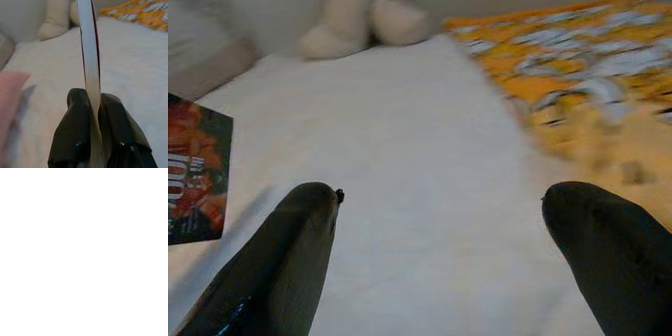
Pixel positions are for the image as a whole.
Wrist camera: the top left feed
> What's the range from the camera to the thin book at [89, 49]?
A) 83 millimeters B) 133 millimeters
A) 83 millimeters
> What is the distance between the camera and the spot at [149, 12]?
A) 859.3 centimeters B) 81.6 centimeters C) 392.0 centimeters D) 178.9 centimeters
B) 81.6 centimeters
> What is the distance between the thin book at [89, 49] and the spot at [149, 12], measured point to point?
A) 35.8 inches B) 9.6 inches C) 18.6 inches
A) 35.8 inches
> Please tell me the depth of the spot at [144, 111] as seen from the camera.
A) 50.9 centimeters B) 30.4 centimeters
B) 30.4 centimeters
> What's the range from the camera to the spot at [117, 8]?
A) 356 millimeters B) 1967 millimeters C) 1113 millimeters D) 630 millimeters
C) 1113 millimeters
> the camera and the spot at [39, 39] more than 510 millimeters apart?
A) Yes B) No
A) Yes
